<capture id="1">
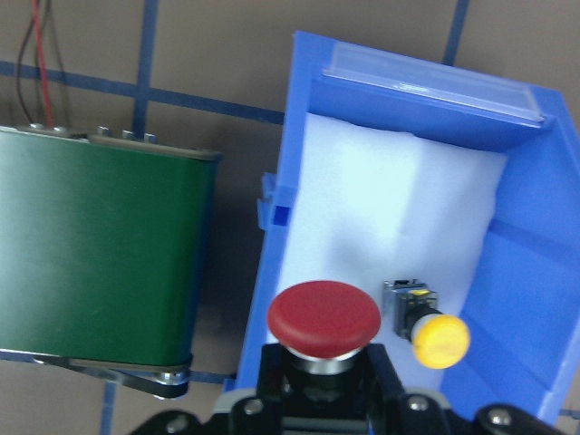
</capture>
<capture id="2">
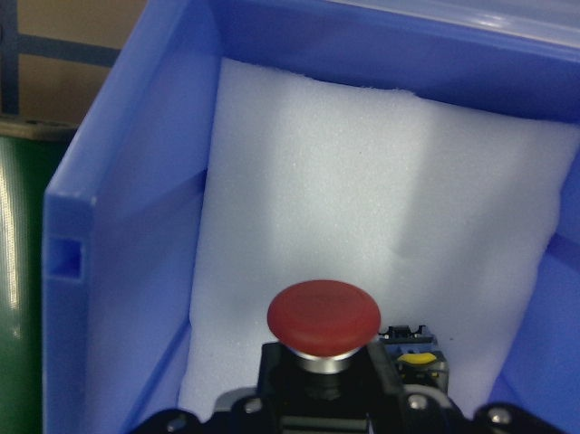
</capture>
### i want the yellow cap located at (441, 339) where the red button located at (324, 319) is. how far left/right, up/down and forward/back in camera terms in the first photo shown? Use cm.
9 centimetres left / 4 centimetres up / 13 centimetres back

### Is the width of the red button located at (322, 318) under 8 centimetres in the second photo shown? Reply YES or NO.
YES

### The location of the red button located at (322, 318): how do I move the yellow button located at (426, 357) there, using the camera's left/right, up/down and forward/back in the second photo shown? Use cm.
5 centimetres left / 3 centimetres up / 4 centimetres back

